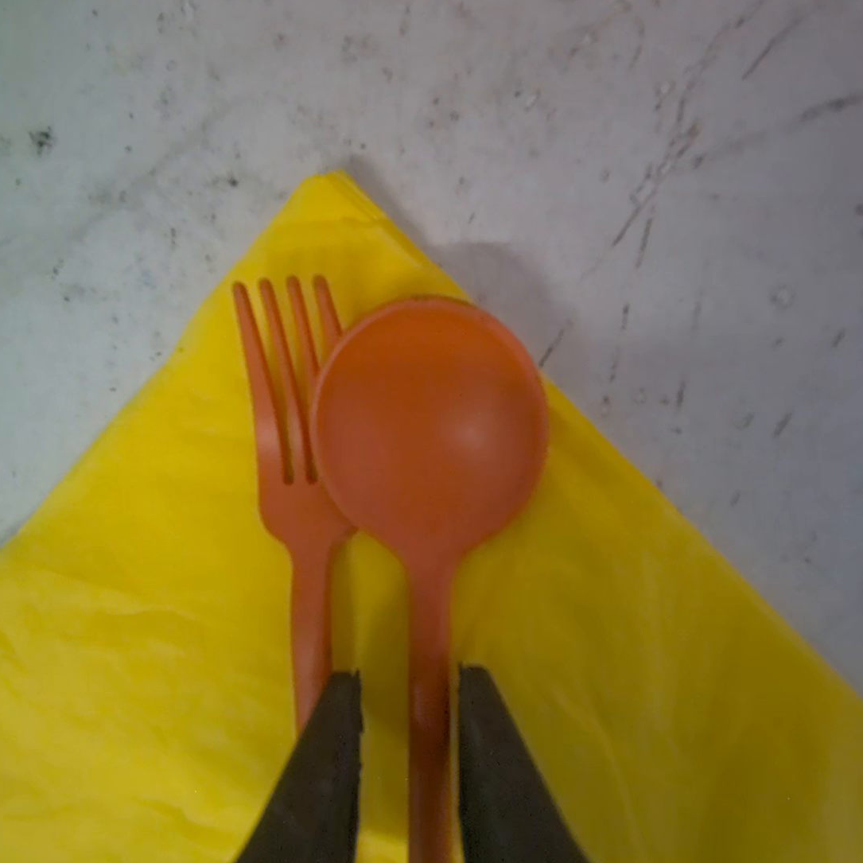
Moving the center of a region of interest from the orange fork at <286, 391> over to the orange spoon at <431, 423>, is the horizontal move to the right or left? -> right
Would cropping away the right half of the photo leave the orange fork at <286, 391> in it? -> yes
